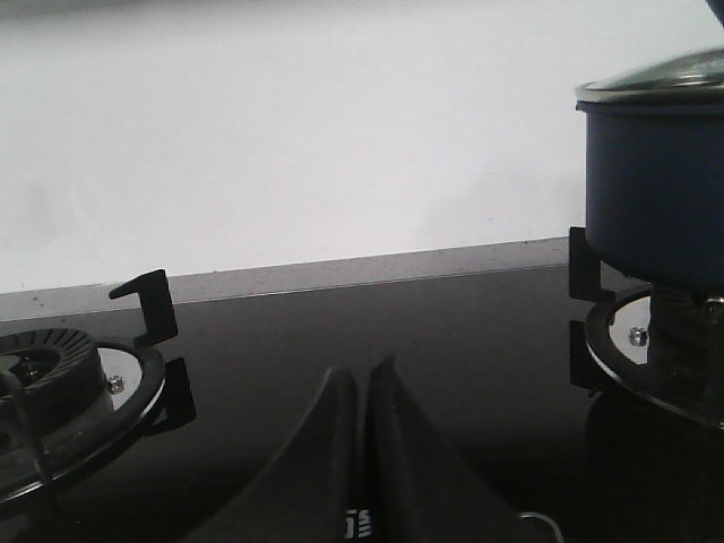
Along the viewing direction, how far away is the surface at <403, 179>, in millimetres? 543 mm
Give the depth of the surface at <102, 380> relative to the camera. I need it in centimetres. 34.4 cm
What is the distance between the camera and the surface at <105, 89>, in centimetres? 52.0 cm
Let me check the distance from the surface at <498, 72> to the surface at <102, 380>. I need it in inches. 16.1 in
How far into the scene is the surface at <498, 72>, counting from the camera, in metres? 0.513 m
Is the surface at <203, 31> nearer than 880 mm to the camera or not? yep
